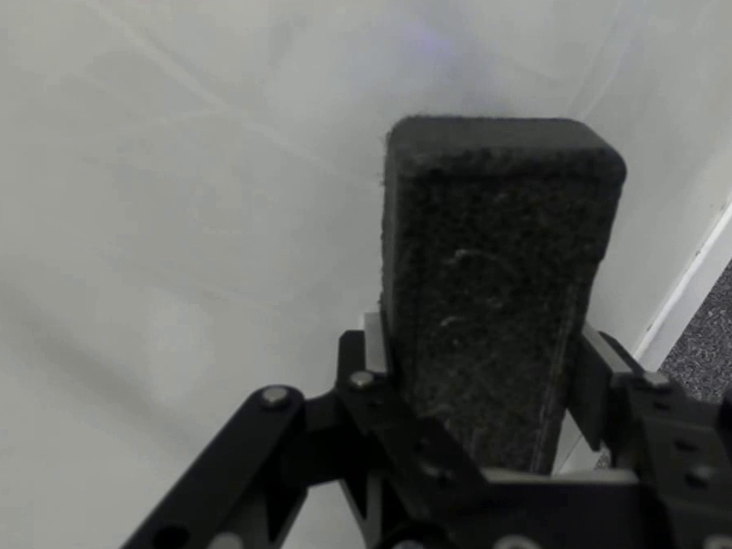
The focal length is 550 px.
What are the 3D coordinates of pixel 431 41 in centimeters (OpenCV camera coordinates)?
(1.8, -6.4, 15.3)

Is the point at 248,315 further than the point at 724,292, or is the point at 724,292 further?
the point at 724,292

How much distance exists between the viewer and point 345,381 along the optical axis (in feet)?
0.423

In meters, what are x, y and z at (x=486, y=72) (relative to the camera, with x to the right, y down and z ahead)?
(0.034, -0.058, 0.159)

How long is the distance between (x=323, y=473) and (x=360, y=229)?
0.075m

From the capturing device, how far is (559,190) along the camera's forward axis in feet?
0.427

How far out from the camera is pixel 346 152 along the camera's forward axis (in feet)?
0.528

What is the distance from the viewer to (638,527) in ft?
0.289

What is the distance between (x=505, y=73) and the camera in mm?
160

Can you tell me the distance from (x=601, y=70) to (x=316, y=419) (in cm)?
13.0

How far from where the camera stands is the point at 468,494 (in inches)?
3.39

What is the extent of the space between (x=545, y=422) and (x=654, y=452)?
0.063 meters

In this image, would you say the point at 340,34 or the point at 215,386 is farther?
the point at 215,386

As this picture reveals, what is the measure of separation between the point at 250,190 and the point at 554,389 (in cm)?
10.3

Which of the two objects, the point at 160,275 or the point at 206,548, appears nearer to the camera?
the point at 206,548

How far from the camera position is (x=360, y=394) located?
0.123 m

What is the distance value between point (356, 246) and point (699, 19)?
12.2cm

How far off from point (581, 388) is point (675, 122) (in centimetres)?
9.3

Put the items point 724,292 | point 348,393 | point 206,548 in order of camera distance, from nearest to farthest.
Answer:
point 206,548
point 348,393
point 724,292

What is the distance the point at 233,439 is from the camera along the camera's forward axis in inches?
4.20

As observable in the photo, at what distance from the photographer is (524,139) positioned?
0.134 meters

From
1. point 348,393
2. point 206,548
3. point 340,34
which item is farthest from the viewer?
point 340,34

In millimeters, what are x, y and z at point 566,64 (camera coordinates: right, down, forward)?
(58, -61, 163)
